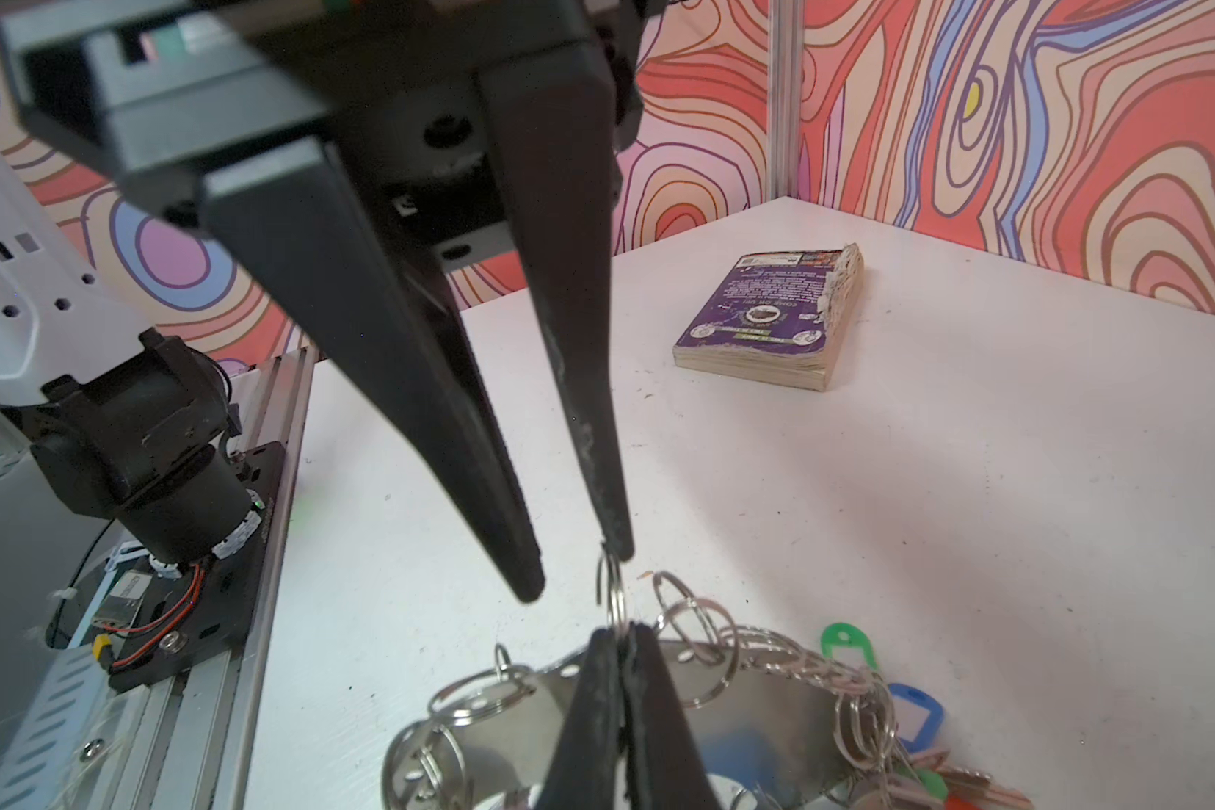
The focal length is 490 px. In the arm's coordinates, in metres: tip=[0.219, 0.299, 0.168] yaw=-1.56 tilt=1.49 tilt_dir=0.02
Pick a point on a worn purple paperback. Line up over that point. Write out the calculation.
Worn purple paperback: pixel (769, 316)
Spot straight below the gripper: below the image
Gap right in the image ≈ 0.129 m
Gap up in the image ≈ 0.347 m
Image right, in the arm's axes = (cos(yaw), sin(yaw)) = (cos(-1.56), sin(-1.56)) = (0.011, -1.000)
Image up, in the arm's axes = (-sin(yaw), cos(yaw)) = (1.000, 0.011)
Move = gap right * image right + gap up * image up = 0.129 * (0.011, -1.000) + 0.347 * (1.000, 0.011) = (0.348, -0.125) m
Target = tip + move = (0.219, 0.299) + (0.348, -0.125) = (0.567, 0.174) m
Length of the move = sqrt(0.348^2 + (-0.125)^2) = 0.370 m
Lined up already (within 0.02 m)? 0.370 >= 0.02, so no
